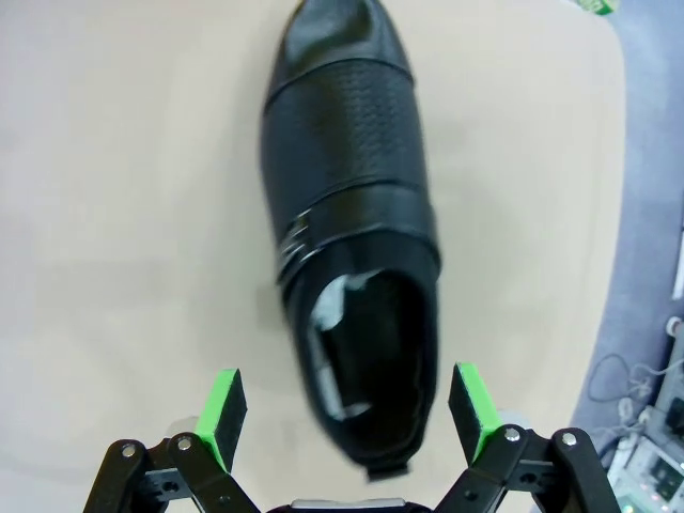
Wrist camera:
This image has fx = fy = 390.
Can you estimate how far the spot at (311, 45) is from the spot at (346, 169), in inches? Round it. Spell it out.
three inches
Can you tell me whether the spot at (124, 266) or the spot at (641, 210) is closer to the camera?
the spot at (124, 266)
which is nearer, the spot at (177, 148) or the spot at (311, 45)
the spot at (311, 45)
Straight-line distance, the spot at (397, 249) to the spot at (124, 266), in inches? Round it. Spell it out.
seven inches
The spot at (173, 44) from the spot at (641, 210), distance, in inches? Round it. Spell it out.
sixty-six inches
